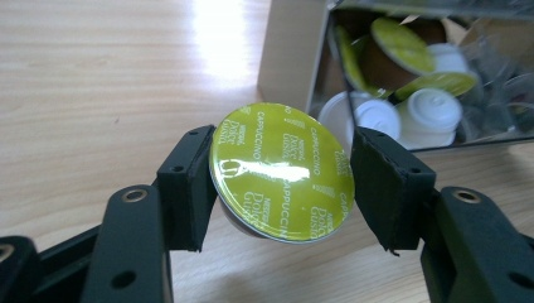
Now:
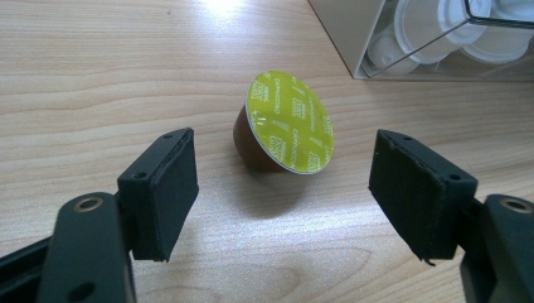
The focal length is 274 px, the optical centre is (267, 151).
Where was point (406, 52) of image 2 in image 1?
hidden
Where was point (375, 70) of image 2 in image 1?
hidden
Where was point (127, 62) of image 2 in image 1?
[67, 185]
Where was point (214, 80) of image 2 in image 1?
hidden
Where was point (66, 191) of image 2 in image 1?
out of view
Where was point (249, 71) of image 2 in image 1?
hidden
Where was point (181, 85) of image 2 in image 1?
hidden
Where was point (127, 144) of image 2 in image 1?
hidden
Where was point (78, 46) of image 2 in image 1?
[21, 172]
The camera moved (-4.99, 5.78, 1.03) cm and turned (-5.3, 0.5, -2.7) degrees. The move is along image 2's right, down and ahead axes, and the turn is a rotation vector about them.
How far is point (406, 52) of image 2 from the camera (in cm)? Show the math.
In image 1: hidden, so can't triangulate
Depth ≈ 18.1 cm
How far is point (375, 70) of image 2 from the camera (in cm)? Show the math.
In image 1: hidden, so can't triangulate
Depth ≈ 20.8 cm
